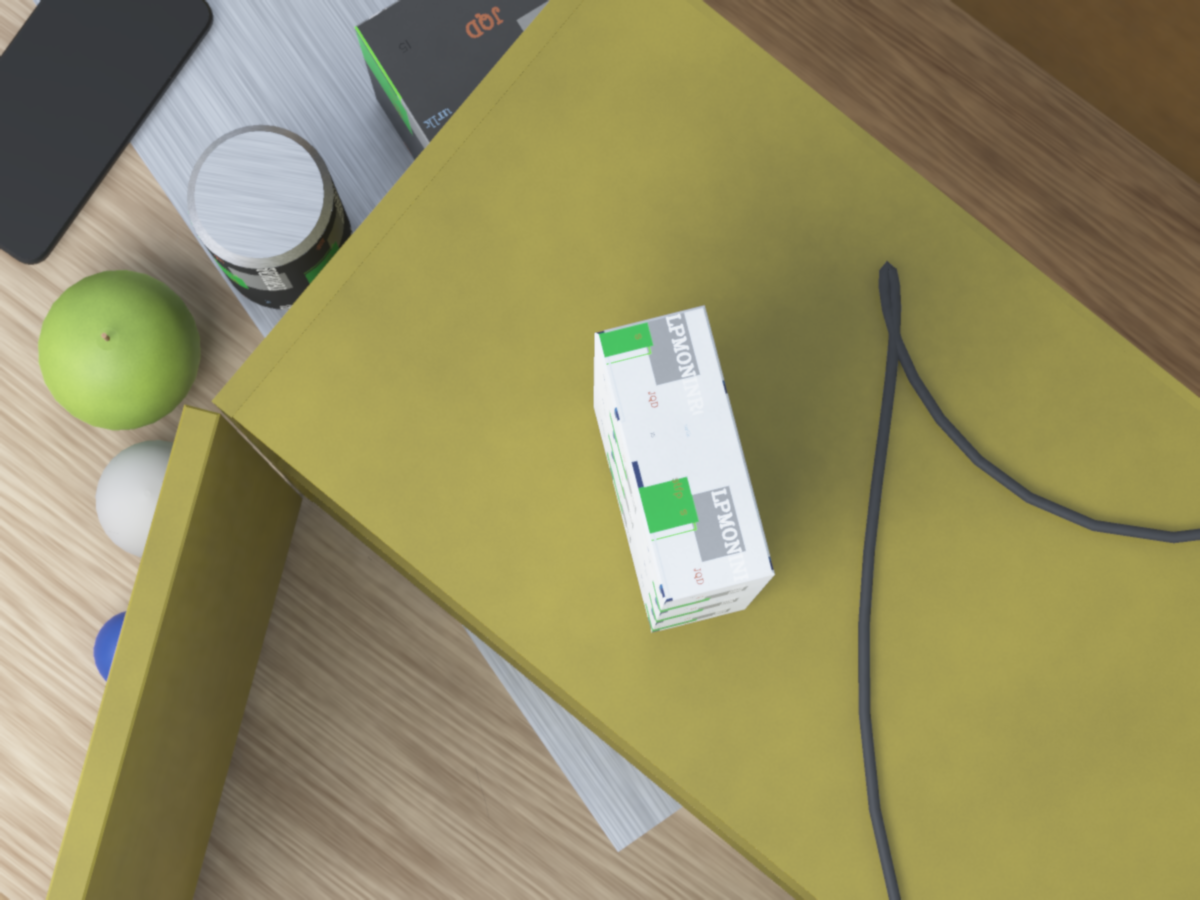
The front-to-back separation from the box at <679, 469> back to the spot at <321, 264> is 0.4 metres.
How much farther the can at <267, 212> is than the spot at <514, 434> from the camera: 0.2 metres.
Of the two, the spot at <1061, 790> and the spot at <24, 209>, the farther is the spot at <24, 209>.
The scene depth at the spot at <293, 290> is 1.4 metres.
